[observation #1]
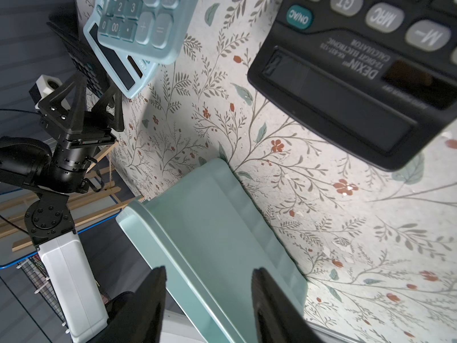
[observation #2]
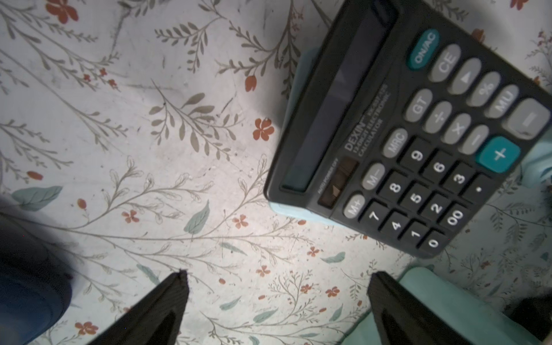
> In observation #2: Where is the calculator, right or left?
right
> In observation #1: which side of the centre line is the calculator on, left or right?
right
